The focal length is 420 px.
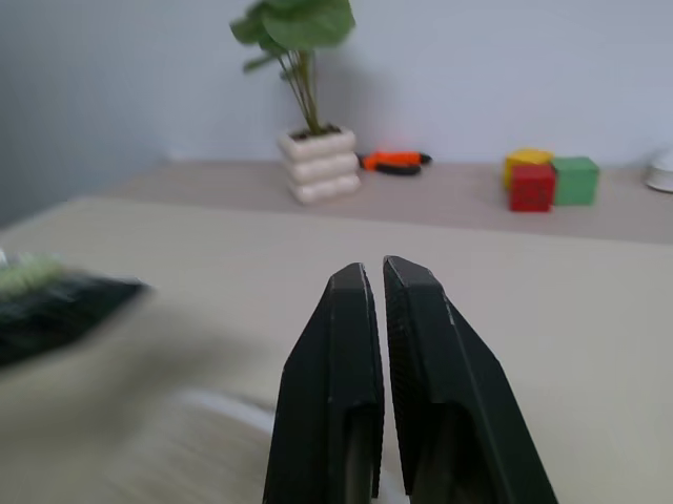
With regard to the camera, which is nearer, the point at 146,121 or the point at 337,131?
the point at 337,131

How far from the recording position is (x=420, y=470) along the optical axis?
66 mm

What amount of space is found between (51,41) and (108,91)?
0.149 metres

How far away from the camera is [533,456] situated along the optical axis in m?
0.056

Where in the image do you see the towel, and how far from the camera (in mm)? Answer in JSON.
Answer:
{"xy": [210, 441], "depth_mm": 218}

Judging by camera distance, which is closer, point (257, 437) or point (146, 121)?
point (257, 437)

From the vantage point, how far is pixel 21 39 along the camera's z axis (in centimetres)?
82.1

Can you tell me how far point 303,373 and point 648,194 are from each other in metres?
0.498

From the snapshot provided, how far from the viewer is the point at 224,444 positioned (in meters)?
0.215

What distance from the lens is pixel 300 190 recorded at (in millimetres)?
523

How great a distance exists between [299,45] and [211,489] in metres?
0.391

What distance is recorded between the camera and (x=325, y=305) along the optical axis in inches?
3.05

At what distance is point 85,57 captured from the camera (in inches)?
30.87

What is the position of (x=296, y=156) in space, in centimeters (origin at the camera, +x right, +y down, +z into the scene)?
(-4.3, -11.6, 50.7)

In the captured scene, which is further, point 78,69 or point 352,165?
point 78,69

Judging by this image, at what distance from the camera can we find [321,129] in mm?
535

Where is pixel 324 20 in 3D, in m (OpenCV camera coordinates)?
(-0.007, -0.229, 0.409)

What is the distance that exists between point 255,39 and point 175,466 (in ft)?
1.355
